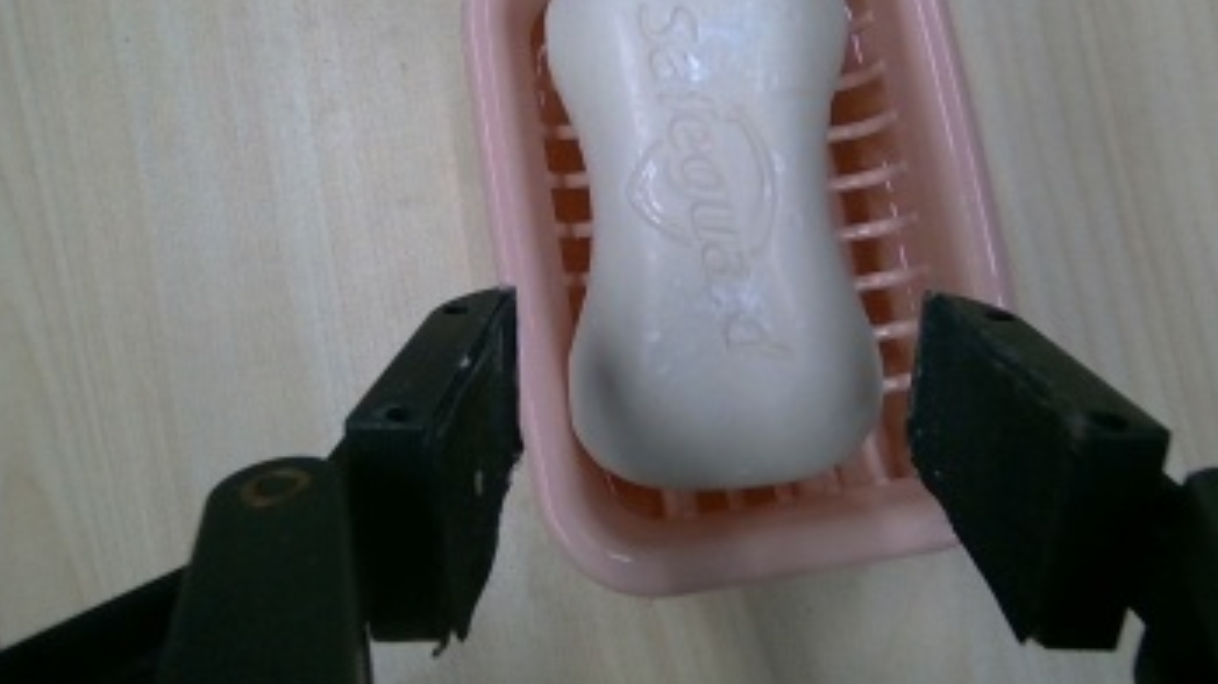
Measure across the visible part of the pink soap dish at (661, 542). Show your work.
Actual size ≈ 8.7 cm
Edge pixels: (501, 267), (987, 190)
Size in pixels = √((987 − 501)² + (267 − 190)²) = 492 px
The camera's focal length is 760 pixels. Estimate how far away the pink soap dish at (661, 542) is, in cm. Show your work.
Depth = focal length × actual size ÷ size in pixels = 760 × 8.7 ÷ 492 = 13.4 cm
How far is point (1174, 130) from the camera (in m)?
0.16
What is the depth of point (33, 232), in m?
0.17
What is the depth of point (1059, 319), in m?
0.16
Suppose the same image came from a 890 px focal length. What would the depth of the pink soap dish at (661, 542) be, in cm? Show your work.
Depth = focal length × actual size ÷ size in pixels = 890 × 8.7 ÷ 492 = 15.7 cm
